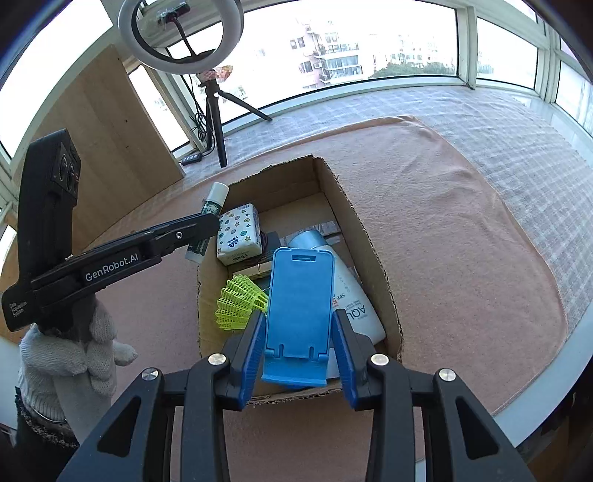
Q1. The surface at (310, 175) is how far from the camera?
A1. Estimated at 30.2 centimeters.

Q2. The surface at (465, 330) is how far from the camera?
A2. Estimated at 18.6 centimeters.

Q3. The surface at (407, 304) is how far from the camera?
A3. Estimated at 22.0 centimeters.

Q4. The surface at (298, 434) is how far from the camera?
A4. Estimated at 18.0 centimeters.

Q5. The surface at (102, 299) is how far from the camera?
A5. Estimated at 36.0 centimeters.

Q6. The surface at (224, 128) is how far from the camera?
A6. Estimated at 52.7 centimeters.

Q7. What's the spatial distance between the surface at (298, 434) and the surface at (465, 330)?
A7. I get 20.4 centimeters.

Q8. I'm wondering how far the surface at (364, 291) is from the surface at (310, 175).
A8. I get 17.1 centimeters.

